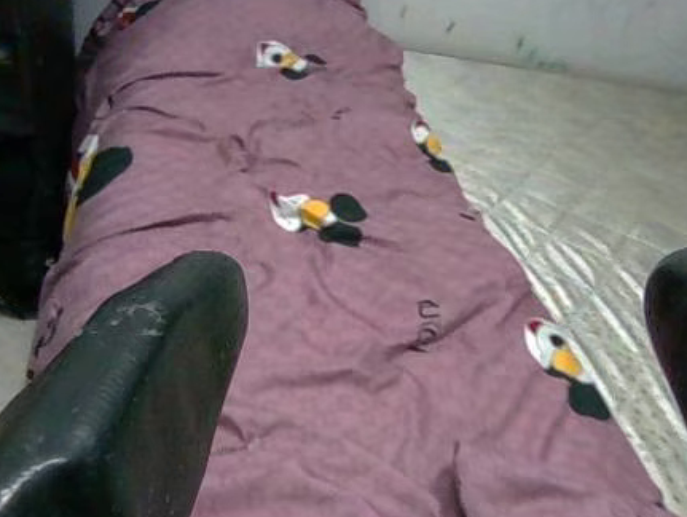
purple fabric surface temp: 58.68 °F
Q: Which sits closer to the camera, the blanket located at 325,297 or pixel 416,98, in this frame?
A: The blanket located at 325,297
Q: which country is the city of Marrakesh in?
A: Marrakesh is in Morocco.
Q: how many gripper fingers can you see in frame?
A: Two gripper fingers are visible.
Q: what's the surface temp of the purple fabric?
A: The purple fabric's surface temperature is 58.68 °F.
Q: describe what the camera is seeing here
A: A wrinkled purple fabric with cartoon bird-like prints is spread over a pale, shiny quilted surface beside a wall, with black gripper fingers at the lower left and right edge.
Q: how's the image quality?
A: Soft and a bit grainy.
